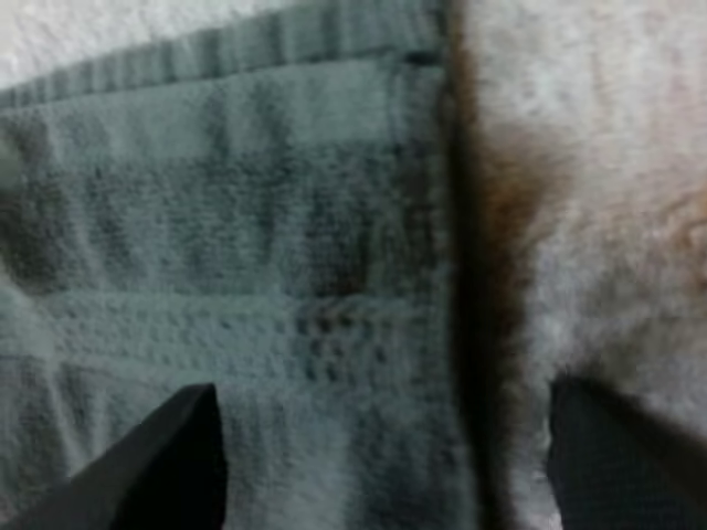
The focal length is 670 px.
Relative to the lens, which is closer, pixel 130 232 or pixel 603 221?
pixel 603 221

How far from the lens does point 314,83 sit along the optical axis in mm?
118

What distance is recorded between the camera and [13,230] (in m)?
0.18

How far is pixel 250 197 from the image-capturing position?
131mm

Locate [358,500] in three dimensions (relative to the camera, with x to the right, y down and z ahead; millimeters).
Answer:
(-1, 44, 132)

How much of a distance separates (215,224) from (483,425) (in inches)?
2.60

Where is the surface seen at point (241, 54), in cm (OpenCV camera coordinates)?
(-2.3, -4.2, 12.9)

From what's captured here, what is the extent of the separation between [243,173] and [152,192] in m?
0.03

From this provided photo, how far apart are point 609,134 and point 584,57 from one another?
1.2 centimetres

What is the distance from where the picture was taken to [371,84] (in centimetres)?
11.2

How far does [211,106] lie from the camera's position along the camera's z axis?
5.25 inches

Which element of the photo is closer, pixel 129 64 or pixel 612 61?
pixel 612 61

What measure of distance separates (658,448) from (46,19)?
0.555ft

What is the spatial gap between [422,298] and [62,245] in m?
0.10

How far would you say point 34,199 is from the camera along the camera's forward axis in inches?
6.76

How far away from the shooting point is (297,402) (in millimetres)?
135

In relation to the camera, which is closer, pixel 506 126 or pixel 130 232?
pixel 506 126

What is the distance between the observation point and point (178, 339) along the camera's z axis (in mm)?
154

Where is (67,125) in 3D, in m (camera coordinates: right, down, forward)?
(-0.069, -0.035, 0.160)

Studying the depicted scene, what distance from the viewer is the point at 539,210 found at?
0.362 ft

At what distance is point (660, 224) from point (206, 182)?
0.09 meters
